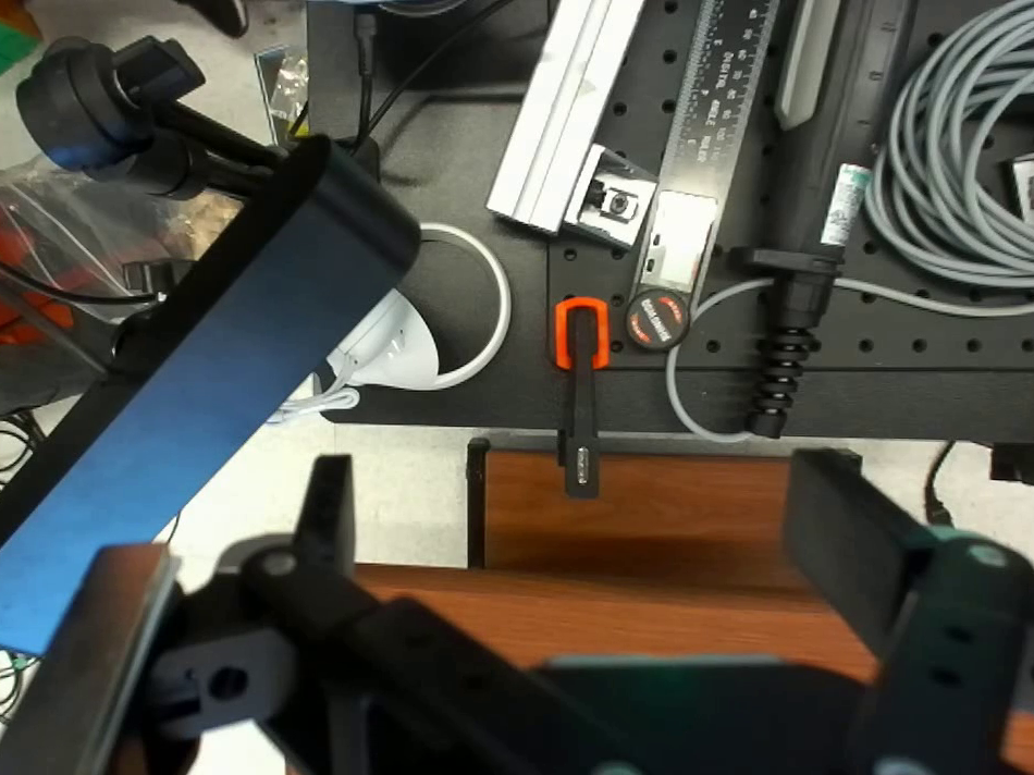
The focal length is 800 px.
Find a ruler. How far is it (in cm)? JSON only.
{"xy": [716, 88], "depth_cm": 41.4}
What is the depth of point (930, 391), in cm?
43.2
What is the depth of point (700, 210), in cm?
42.0
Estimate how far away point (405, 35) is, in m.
0.450
